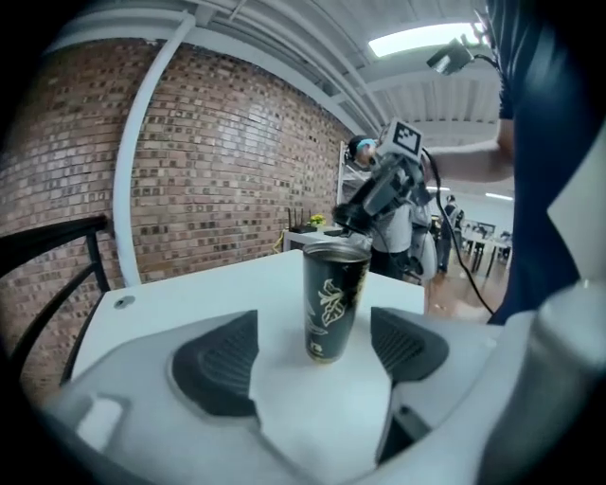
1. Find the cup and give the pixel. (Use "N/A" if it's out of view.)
(333, 301)
